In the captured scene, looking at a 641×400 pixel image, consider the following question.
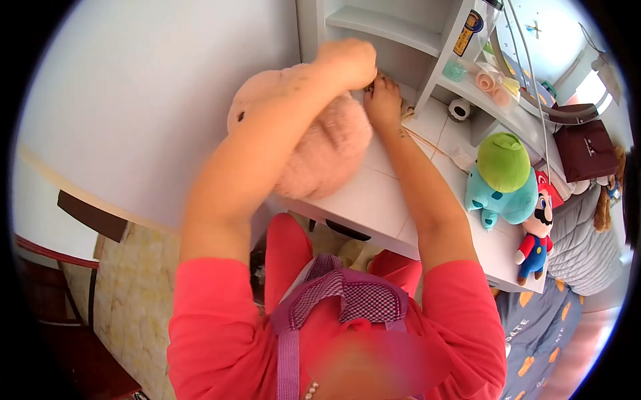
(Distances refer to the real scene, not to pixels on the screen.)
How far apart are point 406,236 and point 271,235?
0.412 m

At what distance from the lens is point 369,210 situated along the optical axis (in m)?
0.340

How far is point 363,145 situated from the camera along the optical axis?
0.263 metres

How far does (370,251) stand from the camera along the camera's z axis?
3.245 feet

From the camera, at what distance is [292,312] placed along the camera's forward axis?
0.795ft

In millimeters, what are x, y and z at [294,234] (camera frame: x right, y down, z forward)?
(-88, 115, 601)

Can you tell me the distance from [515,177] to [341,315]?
1.113 ft

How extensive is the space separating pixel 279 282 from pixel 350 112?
17.78 inches

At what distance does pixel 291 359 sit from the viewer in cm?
15.8

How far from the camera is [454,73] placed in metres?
0.267

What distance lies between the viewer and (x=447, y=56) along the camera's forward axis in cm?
23.3

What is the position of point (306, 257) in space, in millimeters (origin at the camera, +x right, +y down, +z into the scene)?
(-49, 181, 583)

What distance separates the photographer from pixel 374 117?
35.9 centimetres

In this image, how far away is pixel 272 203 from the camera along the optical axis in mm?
793

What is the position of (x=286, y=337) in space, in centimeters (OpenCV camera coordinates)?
(-4.2, 16.0, 19.0)
